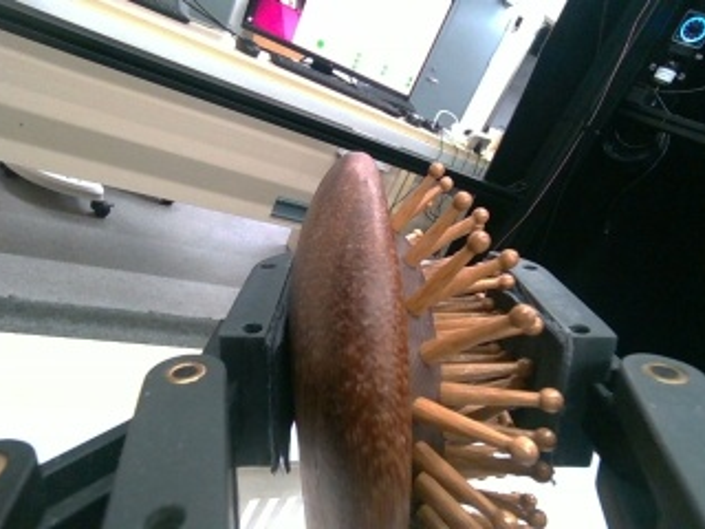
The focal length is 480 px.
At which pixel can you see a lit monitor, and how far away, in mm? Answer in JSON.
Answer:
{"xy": [353, 34], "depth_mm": 1548}

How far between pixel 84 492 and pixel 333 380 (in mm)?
37

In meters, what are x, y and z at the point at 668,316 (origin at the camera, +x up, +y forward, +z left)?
(-0.128, 1.184, -0.782)

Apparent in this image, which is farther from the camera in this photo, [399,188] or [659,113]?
[399,188]

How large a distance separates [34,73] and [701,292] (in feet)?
5.235

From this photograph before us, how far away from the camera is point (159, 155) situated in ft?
4.002

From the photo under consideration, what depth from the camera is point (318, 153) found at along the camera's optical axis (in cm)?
137.0

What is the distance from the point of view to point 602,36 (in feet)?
3.794

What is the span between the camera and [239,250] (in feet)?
6.252

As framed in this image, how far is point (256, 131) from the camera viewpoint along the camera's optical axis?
4.167 feet

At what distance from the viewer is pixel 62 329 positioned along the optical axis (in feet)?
3.854

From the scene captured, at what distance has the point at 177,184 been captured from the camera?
1.281 metres

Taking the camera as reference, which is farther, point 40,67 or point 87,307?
point 87,307

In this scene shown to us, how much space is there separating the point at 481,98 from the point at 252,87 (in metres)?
4.434

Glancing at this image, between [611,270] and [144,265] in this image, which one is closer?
[611,270]

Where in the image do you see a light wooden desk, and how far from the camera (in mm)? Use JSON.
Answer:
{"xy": [100, 133], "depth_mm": 1141}

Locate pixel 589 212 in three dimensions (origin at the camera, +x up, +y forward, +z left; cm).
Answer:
(14.6, 134.4, -66.4)

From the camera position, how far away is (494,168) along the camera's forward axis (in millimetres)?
1292

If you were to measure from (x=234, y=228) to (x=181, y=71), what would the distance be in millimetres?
1243
